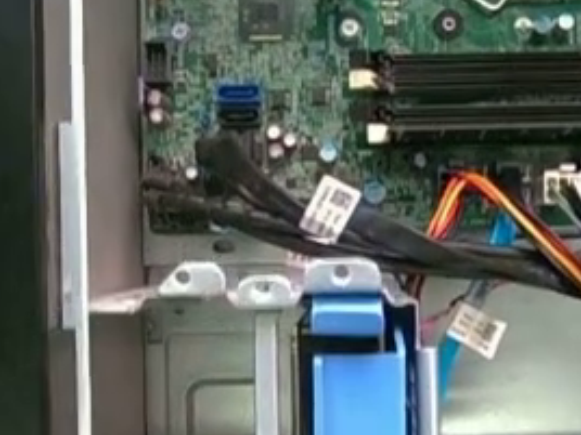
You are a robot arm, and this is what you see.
1. 100 millimetres — is the spot at (432, 256) closer than that to the camera? (yes/no)
no
2. Between the spot at (343, 219) and the spot at (135, 319), which is at greater depth? Tell me briefly.
The spot at (135, 319) is the more distant one.
3. For the spot at (76, 169) and the spot at (393, 18), which is farther from the camera? Tell me briefly.
the spot at (393, 18)
4. Work out how far the spot at (50, 249) is from the camera's viewpoint. Give it in millimeters. Tell me briefly.
Close to 186 millimetres.
